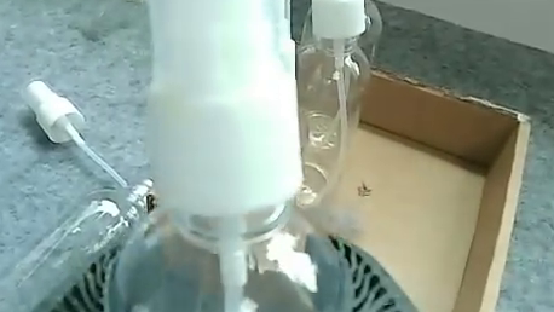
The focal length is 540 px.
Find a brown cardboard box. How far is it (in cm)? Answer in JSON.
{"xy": [431, 180], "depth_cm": 32.1}
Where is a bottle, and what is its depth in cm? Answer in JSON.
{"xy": [334, 70], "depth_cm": 24.7}
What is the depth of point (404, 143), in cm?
34.2
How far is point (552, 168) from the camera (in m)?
0.339
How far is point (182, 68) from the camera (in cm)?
8.4
